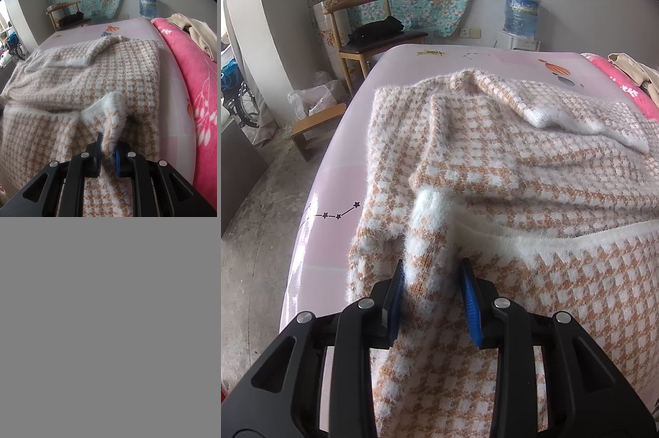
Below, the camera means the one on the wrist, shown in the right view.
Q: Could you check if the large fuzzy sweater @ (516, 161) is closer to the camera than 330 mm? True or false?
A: true
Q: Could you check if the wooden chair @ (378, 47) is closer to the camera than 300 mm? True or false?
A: false
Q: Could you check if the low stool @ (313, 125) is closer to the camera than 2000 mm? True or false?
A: true
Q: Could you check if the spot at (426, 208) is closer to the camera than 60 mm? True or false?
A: false
